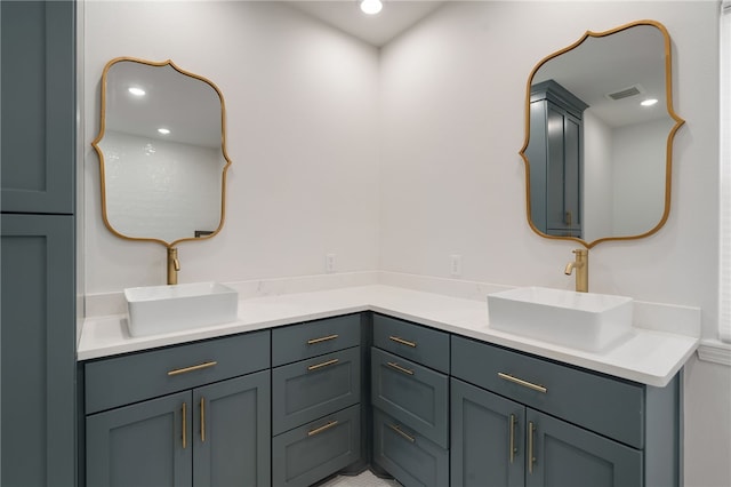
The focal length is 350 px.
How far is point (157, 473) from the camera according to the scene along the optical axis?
53.0 inches

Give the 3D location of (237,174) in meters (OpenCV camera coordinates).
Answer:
(-0.75, -0.40, 2.07)

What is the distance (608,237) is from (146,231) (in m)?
2.19

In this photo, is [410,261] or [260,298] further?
[410,261]

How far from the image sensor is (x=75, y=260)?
1115 millimetres

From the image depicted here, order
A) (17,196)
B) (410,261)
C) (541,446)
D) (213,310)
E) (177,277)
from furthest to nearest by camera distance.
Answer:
(410,261)
(177,277)
(213,310)
(541,446)
(17,196)

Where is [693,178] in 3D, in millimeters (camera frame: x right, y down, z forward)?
(1262, -248, 1363)

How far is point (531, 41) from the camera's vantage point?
6.07ft

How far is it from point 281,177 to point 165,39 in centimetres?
92

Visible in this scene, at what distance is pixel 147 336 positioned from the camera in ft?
4.48

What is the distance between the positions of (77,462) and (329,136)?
2.10 m

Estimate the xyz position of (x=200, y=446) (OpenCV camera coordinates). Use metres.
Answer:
(-0.66, 0.82, 1.43)

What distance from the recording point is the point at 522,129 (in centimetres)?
188

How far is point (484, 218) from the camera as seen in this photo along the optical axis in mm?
2066

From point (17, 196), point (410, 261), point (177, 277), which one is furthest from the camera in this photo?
point (410, 261)

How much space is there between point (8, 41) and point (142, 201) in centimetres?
86

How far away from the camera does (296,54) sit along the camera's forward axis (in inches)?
91.8

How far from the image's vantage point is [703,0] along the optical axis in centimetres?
134

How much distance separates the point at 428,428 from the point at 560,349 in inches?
29.1

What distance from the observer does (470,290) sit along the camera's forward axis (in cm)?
212

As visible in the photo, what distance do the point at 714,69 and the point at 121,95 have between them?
2509mm

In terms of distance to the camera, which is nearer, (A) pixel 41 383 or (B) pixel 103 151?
(A) pixel 41 383
